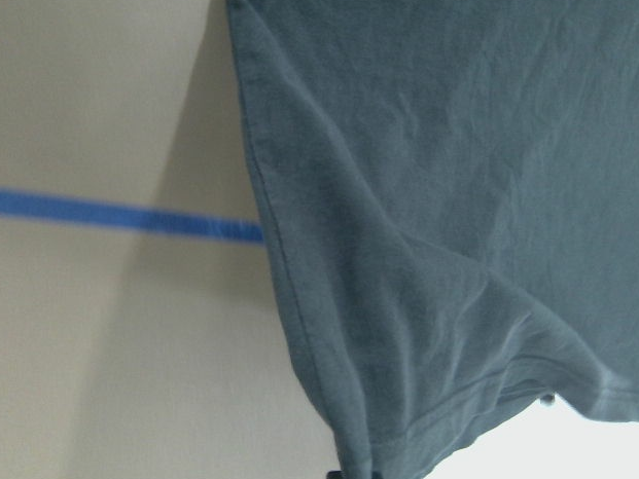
Question: What's the depth of point column 172, row 409 in this frame?
Answer: 216 millimeters

Question: closer one? point column 228, row 366 / point column 613, row 221
Answer: point column 228, row 366

Question: Compute the depth of point column 18, row 374 in camera coordinates.
Answer: 183 millimeters

Question: What's the as-the-crow-flies distance from point column 386, row 46 to point column 228, row 366?
Answer: 162 millimeters

